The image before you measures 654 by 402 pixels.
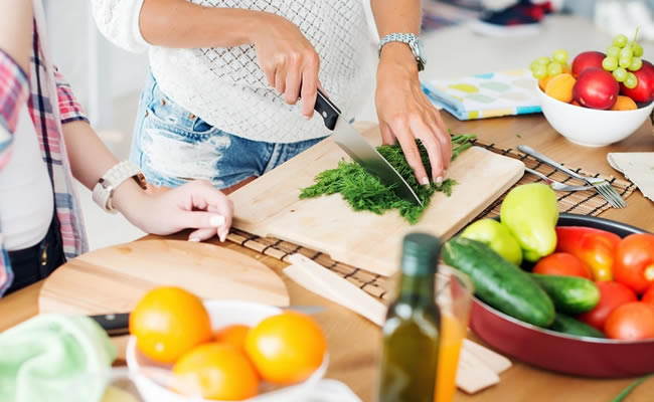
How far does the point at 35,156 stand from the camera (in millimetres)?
1127

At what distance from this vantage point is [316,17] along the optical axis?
1564 millimetres

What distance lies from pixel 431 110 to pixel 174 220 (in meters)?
0.57

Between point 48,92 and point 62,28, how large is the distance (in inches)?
94.5

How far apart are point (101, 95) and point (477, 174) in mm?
2507

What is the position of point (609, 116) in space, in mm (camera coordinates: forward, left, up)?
(1524, -578, 174)

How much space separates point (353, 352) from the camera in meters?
0.95

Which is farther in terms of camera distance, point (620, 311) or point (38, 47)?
point (38, 47)

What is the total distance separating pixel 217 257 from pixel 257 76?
0.56 meters

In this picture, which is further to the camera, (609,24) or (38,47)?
(609,24)

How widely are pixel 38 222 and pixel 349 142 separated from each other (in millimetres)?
537

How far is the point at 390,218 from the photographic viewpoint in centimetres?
125

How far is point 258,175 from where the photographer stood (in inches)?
64.9

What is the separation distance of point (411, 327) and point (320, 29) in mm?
1042

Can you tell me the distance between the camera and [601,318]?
3.05ft

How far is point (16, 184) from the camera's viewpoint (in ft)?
3.57

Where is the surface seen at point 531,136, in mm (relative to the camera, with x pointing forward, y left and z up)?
(1661, -457, 145)

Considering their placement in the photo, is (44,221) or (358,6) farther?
(358,6)

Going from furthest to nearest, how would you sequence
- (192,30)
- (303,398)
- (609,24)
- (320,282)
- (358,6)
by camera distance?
1. (609,24)
2. (358,6)
3. (192,30)
4. (320,282)
5. (303,398)

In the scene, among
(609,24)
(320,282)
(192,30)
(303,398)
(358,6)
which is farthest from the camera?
(609,24)

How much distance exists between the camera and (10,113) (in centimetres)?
91

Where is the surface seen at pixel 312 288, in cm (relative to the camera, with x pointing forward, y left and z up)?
(108, 2, -13)

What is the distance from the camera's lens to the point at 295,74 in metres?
1.29
